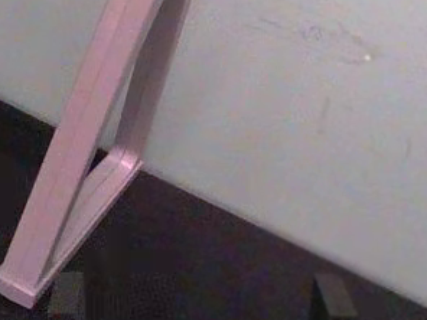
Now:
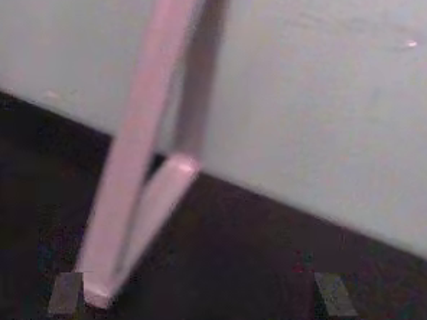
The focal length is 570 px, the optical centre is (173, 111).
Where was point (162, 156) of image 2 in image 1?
[103, 150]
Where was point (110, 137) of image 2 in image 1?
[49, 126]
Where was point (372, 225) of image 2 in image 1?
[310, 238]
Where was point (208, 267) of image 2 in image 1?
[142, 270]
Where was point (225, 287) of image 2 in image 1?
[159, 293]
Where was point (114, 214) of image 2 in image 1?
[49, 206]
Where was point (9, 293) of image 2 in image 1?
out of view
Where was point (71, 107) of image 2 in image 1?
[8, 90]
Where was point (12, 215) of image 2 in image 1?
out of view
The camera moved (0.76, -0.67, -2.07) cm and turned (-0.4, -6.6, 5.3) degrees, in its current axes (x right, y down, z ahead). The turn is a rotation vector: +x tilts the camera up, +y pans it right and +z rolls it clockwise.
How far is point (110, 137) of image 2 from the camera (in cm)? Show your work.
Match in image 1: (49, 126)
Lens distortion: small
With the camera's turn undone = (49, 126) rotated by (0.4, 6.6, -5.3) degrees = (118, 130)
Parallax in x = 118 - 110 = 8 px, too small to triangulate
Depth by eye ≈ 48.8 cm
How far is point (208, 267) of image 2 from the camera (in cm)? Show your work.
Match in image 1: (142, 270)
Lens distortion: small
With the camera's turn undone = (142, 270) rotated by (0.4, 6.6, -5.3) degrees = (222, 265)
Parallax in x = 222 - 208 = 14 px
Pixels from centre = 222 - 173 = 49 px
Depth = (focal length * move right - pixels from centre * move ahead) / parallax = (570 * 0.76 - 49 * (-2.07)) / 14 = (433.2 - (-101.43)) / 14 = 534.63 / 14 = 38.2 cm
